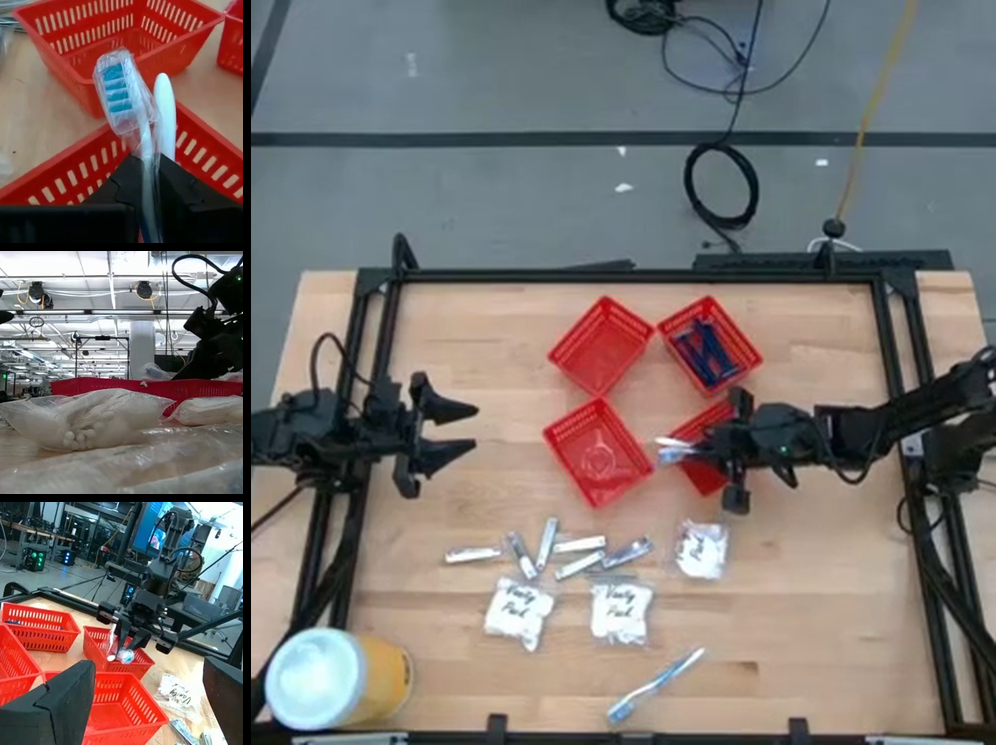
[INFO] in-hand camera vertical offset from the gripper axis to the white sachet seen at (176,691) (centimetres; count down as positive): +25.2
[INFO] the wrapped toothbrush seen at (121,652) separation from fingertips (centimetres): 31.3
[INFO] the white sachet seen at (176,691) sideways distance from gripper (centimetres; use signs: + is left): -9.8
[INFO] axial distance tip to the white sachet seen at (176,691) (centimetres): 31.9
